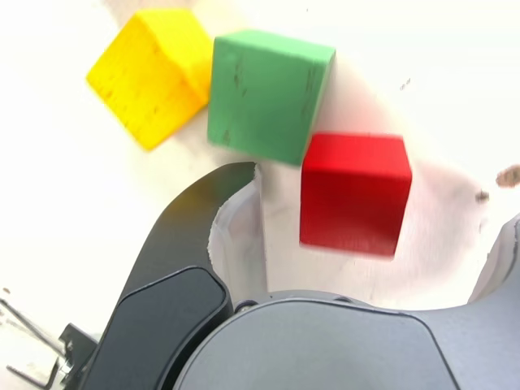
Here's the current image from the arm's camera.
Prompt: Would a rightward swipe starting at the red cube at (353, 192), as seen by the camera, head toward the yellow cube at (150, 74)?
A) yes
B) no
Response: B

Prompt: If a detector's box for the yellow cube at (150, 74) landed squarely on the red cube at (353, 192), is the box displaced to the right or left of where it belongs?
A) left
B) right
Response: B

